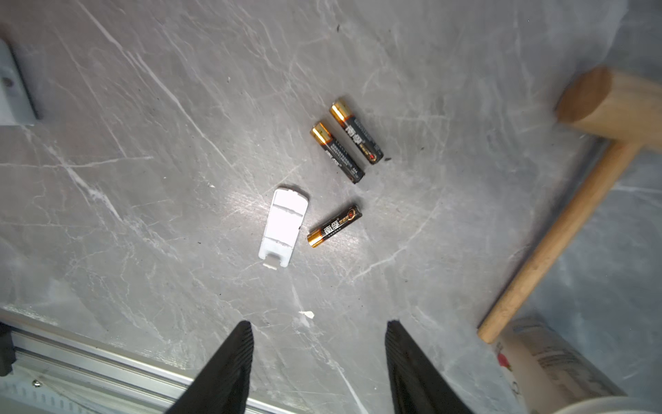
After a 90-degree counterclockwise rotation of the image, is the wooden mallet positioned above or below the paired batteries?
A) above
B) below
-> A
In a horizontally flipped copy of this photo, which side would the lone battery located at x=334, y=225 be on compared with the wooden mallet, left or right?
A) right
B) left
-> A
